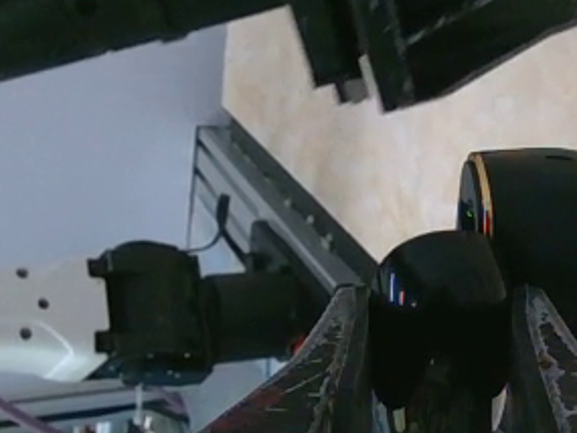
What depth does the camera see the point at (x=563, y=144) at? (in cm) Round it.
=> 36
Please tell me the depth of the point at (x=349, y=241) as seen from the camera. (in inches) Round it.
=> 23
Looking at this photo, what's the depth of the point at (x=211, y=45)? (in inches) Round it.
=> 35
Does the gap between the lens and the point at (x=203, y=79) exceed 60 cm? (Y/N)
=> Y
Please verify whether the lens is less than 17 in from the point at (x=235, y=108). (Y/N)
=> N
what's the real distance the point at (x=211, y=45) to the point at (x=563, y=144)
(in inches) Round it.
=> 22
